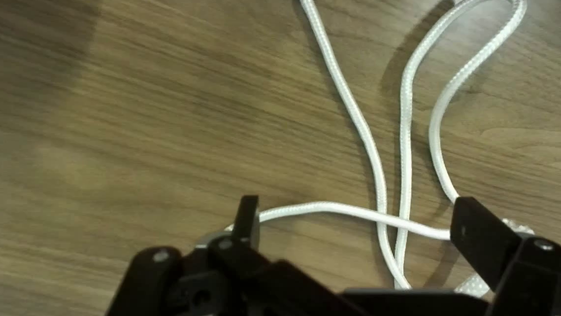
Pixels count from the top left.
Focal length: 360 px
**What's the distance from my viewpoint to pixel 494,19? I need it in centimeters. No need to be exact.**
21 centimeters

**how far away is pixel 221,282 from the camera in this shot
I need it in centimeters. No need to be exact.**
11 centimeters

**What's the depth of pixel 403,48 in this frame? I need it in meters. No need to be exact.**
0.21 meters

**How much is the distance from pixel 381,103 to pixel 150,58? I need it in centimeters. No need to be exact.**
14 centimeters

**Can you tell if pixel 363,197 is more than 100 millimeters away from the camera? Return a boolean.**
True

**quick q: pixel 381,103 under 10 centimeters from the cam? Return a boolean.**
False

